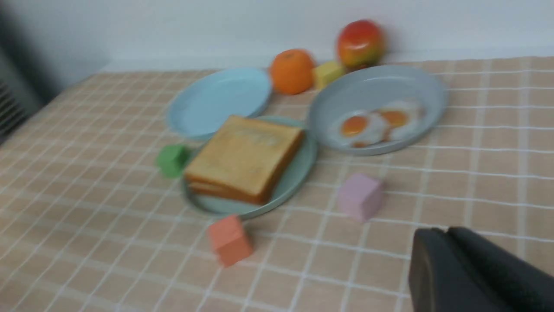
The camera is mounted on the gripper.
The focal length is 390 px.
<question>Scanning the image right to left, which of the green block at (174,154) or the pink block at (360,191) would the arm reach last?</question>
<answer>the green block</answer>
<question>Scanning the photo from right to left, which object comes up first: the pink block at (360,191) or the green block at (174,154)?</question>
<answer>the pink block</answer>
